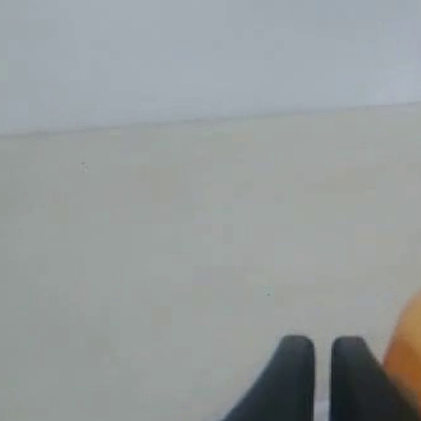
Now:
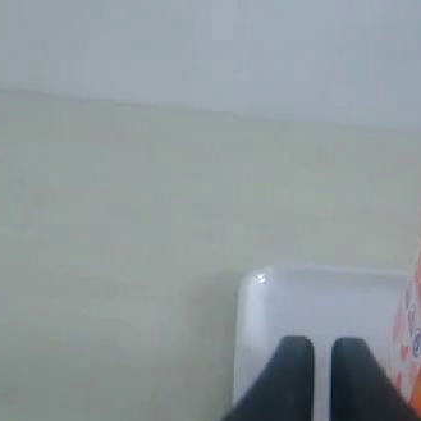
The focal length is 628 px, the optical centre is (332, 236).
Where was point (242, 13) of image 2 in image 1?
out of view
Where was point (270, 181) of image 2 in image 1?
[82, 263]
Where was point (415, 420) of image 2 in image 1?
on the gripper
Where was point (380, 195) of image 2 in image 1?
[249, 247]
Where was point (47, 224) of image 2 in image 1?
out of view
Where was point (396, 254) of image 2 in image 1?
hidden
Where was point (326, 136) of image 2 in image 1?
[159, 152]
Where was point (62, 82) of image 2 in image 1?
out of view
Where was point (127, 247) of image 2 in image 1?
out of view
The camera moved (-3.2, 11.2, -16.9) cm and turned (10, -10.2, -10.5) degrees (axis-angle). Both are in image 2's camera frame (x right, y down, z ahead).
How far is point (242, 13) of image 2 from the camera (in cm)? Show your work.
Match in image 1: out of view, so can't triangulate
Depth: about 61.1 cm
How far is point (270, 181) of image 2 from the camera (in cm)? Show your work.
Match in image 1: (82, 263)
Lens distortion: small
Without the rotation = (82, 263) rotated by (-10, 10.2, 10.5) degrees = (190, 335)
Parallax in y = 335 - 181 = 154 px
Pixels from centre = 335 - 236 = 99 px
Depth = (focal length * move down - pixels from centre * move ahead) / parallax = (628 * 11.2 - 99 * (-16.9)) / 154 = (7033.6 - (-1673.1)) / 154 = 8706.7 / 154 = 56.5 cm
